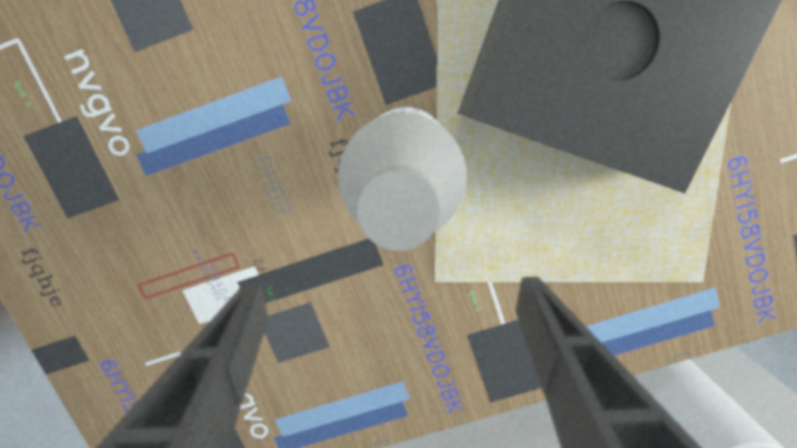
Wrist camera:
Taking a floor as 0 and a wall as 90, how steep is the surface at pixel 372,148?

65°

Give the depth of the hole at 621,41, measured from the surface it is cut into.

0.6cm

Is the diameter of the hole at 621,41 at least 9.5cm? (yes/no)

no

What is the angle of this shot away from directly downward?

17°

